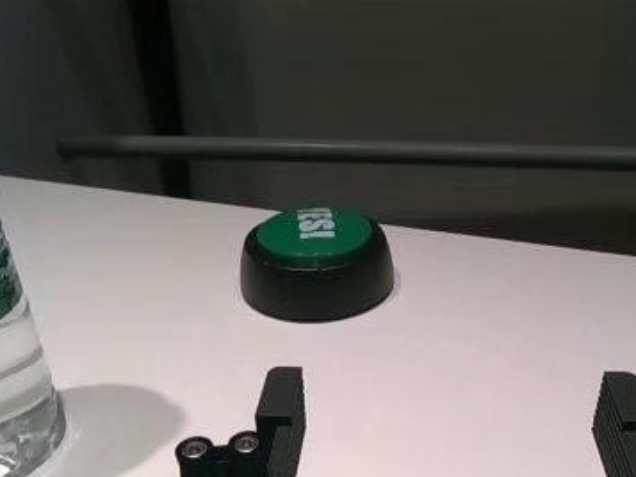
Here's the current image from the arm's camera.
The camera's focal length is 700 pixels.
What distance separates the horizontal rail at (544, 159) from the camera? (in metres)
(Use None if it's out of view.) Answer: 0.685 meters.
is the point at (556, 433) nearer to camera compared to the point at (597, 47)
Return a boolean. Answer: True
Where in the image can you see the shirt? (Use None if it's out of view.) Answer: None
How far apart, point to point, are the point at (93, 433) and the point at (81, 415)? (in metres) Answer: 0.015 meters.
